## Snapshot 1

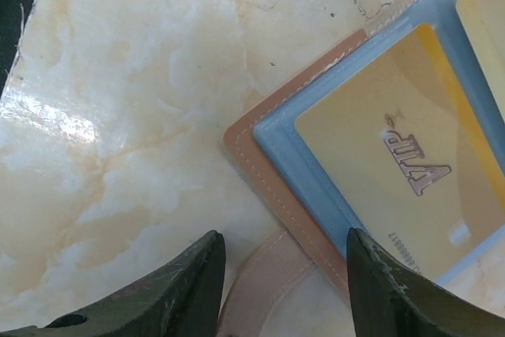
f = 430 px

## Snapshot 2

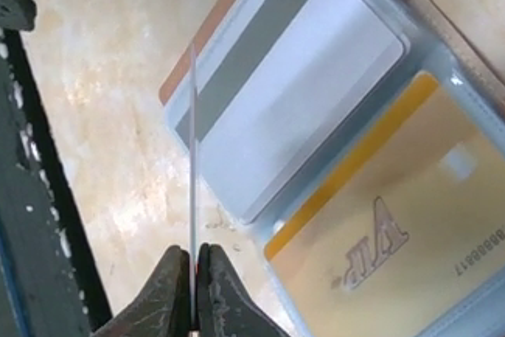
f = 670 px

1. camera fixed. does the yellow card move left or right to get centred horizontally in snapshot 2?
left
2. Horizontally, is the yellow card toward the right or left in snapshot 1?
right
